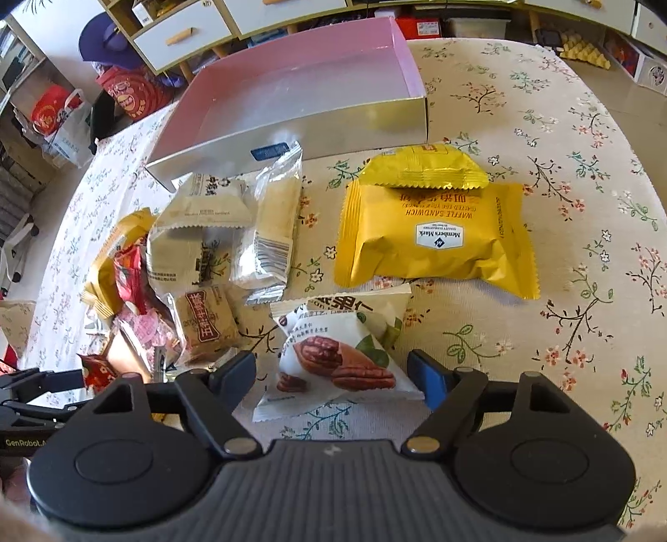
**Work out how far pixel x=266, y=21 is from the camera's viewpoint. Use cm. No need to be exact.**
I'd say 71 cm.

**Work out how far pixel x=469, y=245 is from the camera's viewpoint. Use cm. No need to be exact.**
I'd say 14 cm.

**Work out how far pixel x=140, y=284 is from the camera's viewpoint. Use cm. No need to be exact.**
I'd say 19 cm.

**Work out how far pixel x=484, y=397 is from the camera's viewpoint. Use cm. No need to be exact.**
I'd say 8 cm.

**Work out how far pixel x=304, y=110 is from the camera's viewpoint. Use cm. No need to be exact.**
I'd say 27 cm.

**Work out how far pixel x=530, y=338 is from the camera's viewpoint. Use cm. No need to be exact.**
I'd say 15 cm.

